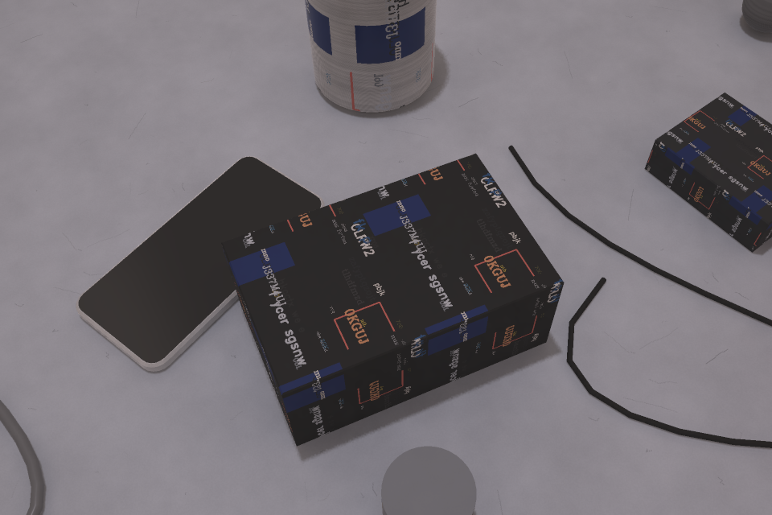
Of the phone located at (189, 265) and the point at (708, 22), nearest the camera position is the phone located at (189, 265).
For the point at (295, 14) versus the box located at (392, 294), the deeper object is the point at (295, 14).
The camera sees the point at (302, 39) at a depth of 24.5 in.
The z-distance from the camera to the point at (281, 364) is 15.3 in.
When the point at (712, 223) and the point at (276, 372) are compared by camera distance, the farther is the point at (712, 223).
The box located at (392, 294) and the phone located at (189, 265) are 5.9 in apart.
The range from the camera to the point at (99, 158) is 21.9 in.
